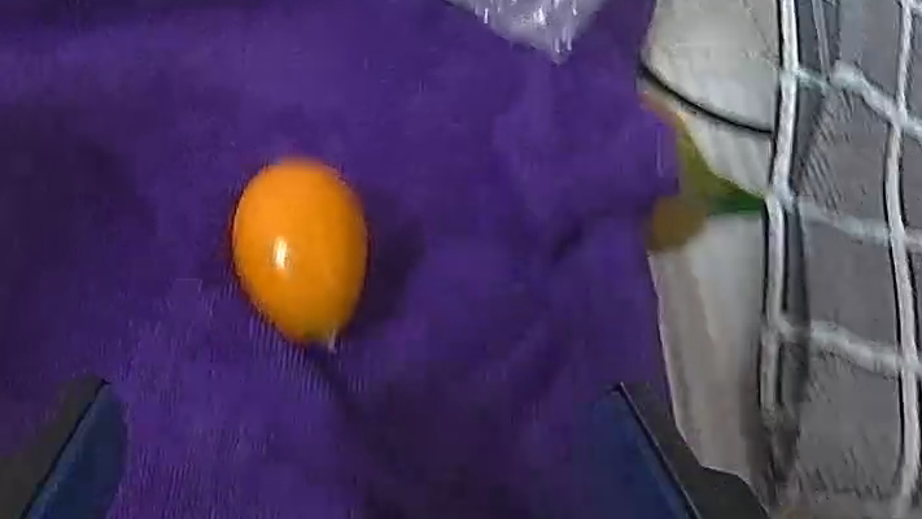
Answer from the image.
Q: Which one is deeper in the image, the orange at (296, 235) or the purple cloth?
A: purple cloth
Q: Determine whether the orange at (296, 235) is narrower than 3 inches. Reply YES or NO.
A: YES
